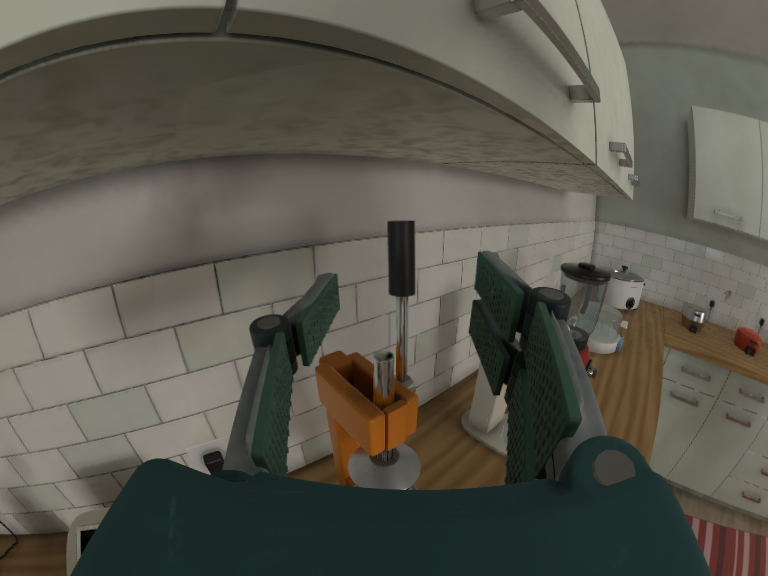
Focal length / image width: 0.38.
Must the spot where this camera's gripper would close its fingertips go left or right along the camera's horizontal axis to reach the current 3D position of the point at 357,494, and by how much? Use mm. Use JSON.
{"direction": "left", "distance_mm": 18}

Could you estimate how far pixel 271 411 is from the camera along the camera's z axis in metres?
0.080

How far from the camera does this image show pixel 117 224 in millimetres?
250

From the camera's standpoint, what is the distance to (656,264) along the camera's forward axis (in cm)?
127.8

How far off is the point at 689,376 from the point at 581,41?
1.566 metres

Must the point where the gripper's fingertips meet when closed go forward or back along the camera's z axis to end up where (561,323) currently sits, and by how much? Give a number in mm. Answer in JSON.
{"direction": "back", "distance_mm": 73}

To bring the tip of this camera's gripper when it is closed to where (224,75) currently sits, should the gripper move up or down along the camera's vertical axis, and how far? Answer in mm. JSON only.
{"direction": "up", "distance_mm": 112}

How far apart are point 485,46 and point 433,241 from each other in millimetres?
473

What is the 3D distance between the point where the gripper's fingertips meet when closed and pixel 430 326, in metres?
0.495

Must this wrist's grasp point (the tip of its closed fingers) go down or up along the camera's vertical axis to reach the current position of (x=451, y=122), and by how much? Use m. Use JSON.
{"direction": "up", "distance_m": 0.152}

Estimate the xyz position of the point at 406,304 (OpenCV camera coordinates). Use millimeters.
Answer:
(21, 16, 274)

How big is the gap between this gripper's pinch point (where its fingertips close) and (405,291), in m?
0.089

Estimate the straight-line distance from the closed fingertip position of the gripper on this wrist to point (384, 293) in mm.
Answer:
368

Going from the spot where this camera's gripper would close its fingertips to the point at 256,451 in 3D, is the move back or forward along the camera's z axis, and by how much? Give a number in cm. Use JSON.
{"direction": "back", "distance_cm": 11.2}

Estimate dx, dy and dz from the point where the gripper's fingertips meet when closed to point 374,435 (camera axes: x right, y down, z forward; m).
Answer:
(-0.021, 0.113, 0.049)

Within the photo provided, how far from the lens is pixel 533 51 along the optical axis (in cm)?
15.7

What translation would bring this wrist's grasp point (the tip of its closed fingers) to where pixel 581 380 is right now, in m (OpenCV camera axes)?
(0.045, 0.017, -0.105)

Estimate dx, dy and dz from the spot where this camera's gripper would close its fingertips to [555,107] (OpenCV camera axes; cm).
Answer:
(14.0, -17.2, 1.9)

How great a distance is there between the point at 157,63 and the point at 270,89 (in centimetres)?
7.1

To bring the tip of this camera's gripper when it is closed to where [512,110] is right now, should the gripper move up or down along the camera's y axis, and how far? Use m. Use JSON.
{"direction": "up", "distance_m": 0.138}
